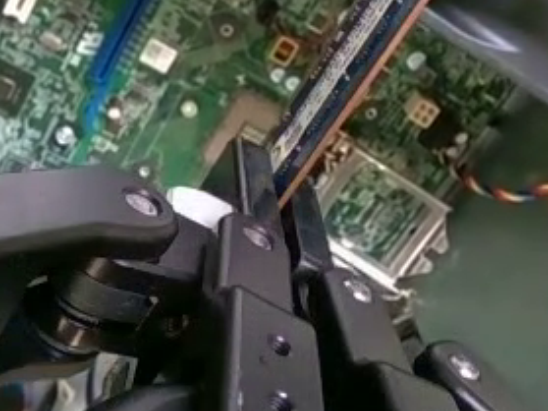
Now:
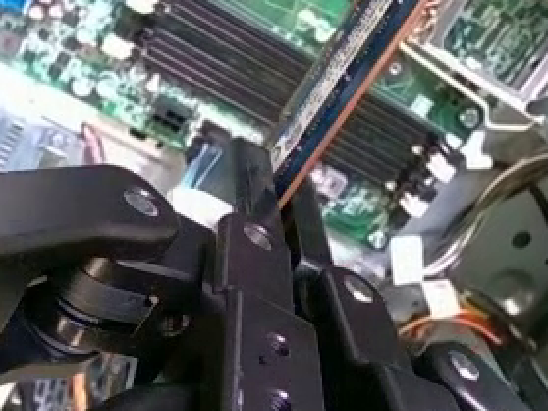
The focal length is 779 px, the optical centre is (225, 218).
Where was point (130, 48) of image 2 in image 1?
hidden
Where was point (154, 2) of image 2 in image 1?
hidden
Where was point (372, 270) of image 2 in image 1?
hidden
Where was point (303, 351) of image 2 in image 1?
on the gripper
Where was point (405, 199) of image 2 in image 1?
hidden
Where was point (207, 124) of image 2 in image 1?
hidden
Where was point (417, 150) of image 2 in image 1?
hidden
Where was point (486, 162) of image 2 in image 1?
hidden
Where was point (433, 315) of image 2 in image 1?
out of view
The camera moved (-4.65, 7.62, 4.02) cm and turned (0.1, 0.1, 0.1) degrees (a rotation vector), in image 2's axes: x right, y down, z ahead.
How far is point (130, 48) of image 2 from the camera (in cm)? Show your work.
Match in image 1: hidden, so can't triangulate
Depth ≈ 31.7 cm
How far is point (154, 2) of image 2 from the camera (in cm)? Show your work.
Match in image 1: hidden, so can't triangulate
Depth ≈ 30.5 cm
